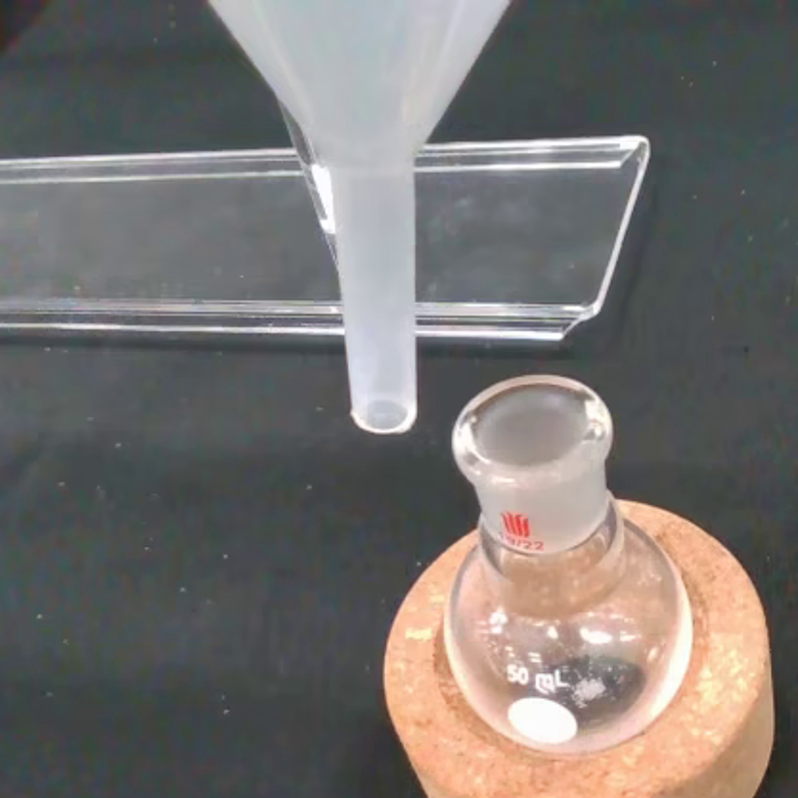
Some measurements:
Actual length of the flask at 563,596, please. 70 mm.
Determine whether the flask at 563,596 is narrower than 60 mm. Yes.
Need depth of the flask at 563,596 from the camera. 209 mm.
